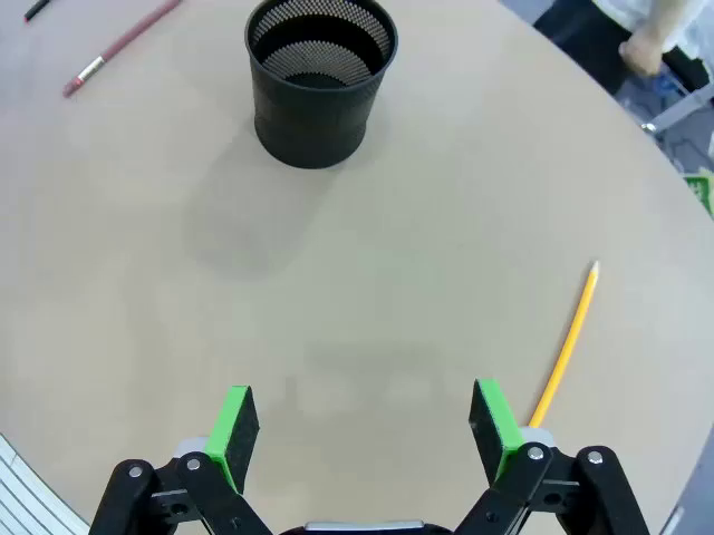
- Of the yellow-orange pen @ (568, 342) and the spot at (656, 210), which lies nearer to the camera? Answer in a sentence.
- The yellow-orange pen @ (568, 342) is in front.
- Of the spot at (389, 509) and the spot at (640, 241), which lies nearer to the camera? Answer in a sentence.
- The spot at (389, 509) is in front.
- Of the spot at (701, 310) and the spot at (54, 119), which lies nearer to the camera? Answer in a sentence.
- The spot at (54, 119) is in front.
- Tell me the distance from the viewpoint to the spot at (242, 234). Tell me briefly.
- Roughly 266 mm from the viewpoint.
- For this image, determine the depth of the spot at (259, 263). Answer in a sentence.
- Its depth is about 265 mm.
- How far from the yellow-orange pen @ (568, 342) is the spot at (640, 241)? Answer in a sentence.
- That's roughly 139 mm.
